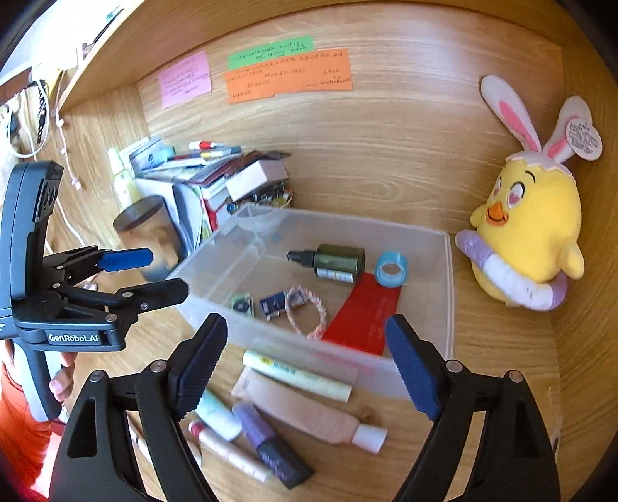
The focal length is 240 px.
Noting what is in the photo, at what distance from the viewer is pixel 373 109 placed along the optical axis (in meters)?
0.270

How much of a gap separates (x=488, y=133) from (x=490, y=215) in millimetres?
124

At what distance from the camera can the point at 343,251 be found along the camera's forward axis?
27.0cm

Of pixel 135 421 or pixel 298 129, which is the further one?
pixel 298 129

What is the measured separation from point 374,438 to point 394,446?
0.029 meters

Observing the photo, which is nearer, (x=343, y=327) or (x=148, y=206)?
(x=343, y=327)

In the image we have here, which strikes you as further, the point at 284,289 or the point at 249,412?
the point at 284,289

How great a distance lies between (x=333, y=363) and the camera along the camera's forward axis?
164 mm

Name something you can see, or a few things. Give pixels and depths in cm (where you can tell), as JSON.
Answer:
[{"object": "red card", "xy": [367, 312], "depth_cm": 23.2}, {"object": "clear plastic bin", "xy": [448, 293]}, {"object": "dark green pump bottle", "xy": [333, 263], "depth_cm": 26.8}, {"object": "pink tube", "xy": [309, 412], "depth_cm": 17.1}, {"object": "yellow chick plush", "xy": [528, 239]}, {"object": "blue tape roll", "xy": [391, 269], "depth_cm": 26.3}]

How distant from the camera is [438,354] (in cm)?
7.4

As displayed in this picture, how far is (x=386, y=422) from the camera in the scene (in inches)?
6.29

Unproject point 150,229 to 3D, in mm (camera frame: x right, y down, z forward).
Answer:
(-212, -37, 278)

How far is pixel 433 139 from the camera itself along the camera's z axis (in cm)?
26.2

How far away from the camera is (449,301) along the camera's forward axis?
0.162 meters

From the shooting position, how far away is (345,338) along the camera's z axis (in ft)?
0.666

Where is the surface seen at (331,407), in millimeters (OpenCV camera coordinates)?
(24, 133, 180)

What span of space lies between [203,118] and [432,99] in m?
0.388

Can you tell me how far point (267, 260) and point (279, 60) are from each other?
30.1 cm
